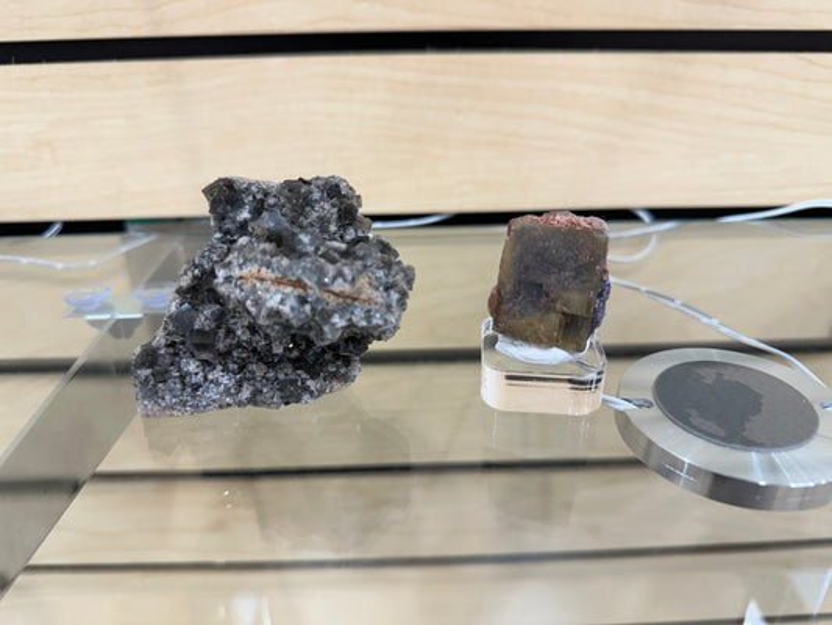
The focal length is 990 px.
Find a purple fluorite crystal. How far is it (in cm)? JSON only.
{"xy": [551, 280], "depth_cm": 25.7}
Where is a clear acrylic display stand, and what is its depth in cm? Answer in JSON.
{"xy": [542, 378], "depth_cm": 26.4}
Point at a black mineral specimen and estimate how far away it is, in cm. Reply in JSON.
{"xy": [273, 302], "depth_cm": 24.2}
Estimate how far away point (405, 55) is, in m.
0.340
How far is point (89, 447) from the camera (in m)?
0.265
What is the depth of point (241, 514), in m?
0.246
